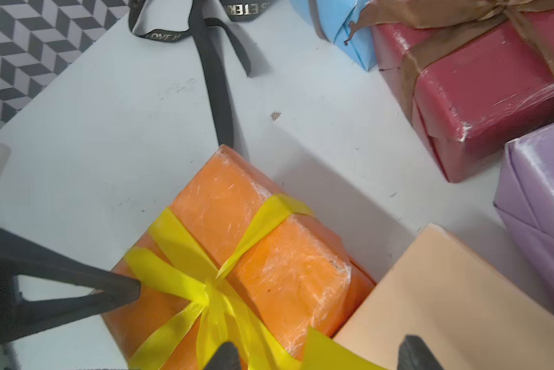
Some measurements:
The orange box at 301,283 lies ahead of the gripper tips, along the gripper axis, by 3.2 inches.
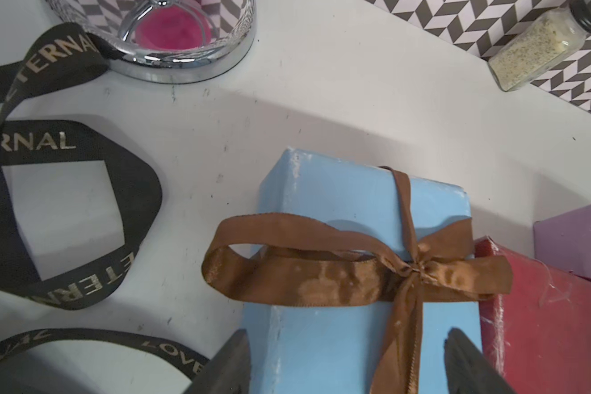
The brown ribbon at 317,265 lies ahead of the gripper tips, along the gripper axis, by 1.9 inches.
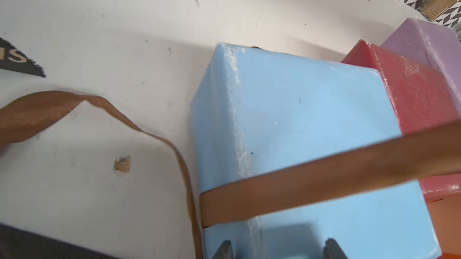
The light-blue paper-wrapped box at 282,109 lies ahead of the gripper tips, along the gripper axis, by 1.8 inches.
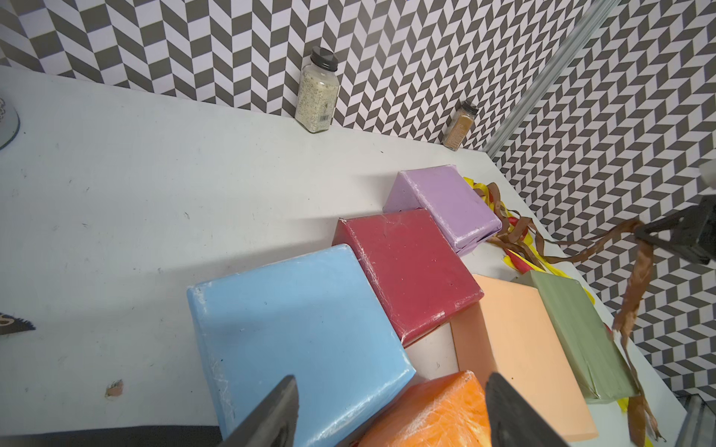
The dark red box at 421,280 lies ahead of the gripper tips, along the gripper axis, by 6.4 inches.
